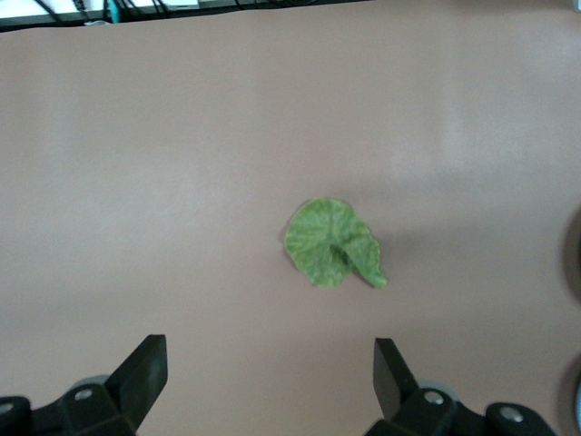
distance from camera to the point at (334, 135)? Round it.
46 cm
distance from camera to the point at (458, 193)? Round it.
47 cm
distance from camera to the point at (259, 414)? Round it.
47 cm
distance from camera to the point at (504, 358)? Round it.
48 cm
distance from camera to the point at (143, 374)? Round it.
13 cm
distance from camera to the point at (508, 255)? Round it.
48 cm
